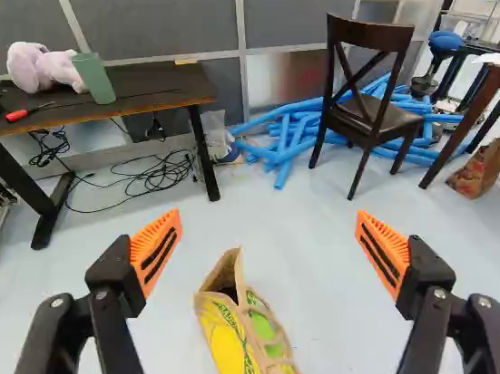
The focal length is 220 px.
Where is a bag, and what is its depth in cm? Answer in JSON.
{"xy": [476, 177], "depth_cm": 126.3}
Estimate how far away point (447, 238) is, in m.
1.129
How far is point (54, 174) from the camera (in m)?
1.451
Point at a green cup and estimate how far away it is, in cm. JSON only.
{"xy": [88, 65], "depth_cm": 73.2}
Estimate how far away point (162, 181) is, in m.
1.447
